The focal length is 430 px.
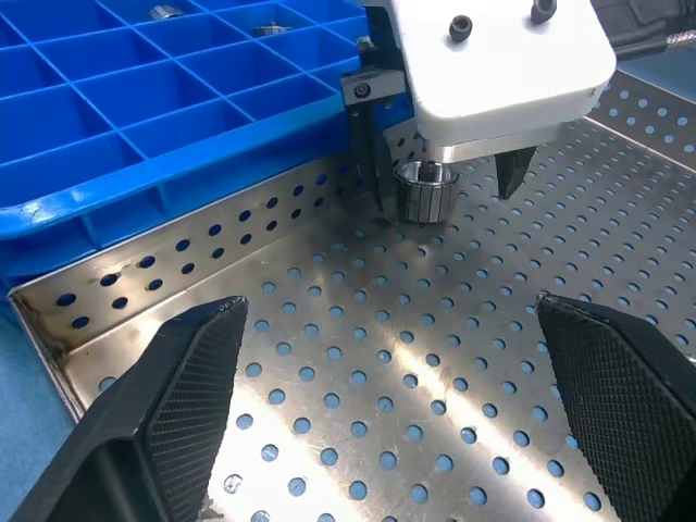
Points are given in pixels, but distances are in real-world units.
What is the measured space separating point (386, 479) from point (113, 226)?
14.2 centimetres

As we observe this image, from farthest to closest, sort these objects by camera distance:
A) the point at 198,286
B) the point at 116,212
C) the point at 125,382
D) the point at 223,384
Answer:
the point at 198,286 → the point at 116,212 → the point at 223,384 → the point at 125,382

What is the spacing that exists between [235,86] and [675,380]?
11.39 inches

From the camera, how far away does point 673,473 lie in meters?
0.060

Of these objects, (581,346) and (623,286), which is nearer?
(581,346)

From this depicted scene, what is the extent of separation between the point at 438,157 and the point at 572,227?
173 mm

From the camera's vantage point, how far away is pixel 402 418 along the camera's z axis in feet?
0.579

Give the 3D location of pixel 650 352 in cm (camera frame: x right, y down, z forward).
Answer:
(5.0, 1.5, 6.8)

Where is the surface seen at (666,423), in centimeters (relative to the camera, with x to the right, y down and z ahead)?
(4.7, 2.4, 6.1)

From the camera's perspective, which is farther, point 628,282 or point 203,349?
point 628,282

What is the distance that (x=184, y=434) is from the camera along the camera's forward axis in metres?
0.066

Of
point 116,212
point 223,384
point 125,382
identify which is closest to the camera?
point 125,382

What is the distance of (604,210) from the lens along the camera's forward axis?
11.35 inches

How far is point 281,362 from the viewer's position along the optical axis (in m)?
0.186

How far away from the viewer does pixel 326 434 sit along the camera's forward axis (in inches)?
6.63

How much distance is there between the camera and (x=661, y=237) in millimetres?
276

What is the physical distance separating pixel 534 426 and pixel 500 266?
91mm

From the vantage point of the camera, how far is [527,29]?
120 mm

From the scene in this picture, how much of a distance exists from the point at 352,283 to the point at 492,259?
86mm

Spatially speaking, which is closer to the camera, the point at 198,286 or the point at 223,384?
the point at 223,384

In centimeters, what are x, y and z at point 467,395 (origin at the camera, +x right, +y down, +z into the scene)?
(5.5, 6.0, 18.6)

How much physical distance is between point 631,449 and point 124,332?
0.184 meters

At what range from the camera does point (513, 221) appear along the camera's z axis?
0.268 metres
